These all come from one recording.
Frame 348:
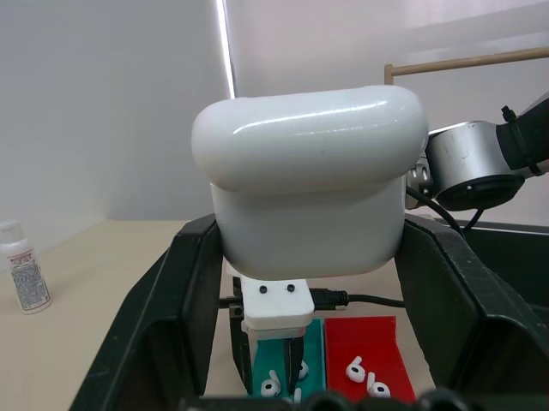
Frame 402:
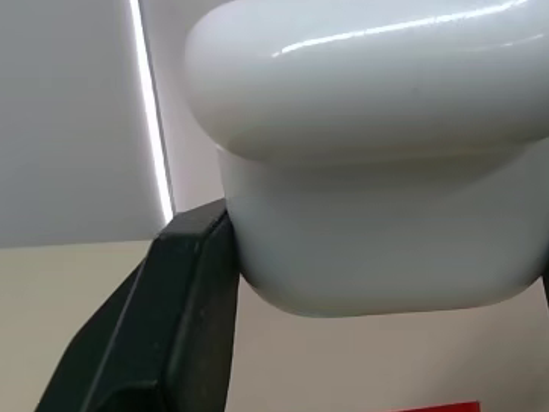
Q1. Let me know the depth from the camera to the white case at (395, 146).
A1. 7.2 centimetres

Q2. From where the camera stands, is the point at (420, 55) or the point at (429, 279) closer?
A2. The point at (420, 55)

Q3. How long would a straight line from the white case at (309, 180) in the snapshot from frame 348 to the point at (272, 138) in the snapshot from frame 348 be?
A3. 1.2 centimetres

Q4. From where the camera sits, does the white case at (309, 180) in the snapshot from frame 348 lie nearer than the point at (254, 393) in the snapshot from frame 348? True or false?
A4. True

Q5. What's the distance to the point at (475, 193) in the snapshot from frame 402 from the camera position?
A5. 8.0 centimetres

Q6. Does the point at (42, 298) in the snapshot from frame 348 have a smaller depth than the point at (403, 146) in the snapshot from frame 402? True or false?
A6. False

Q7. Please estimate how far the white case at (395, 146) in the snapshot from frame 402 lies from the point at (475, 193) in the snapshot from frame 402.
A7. 1.6 centimetres

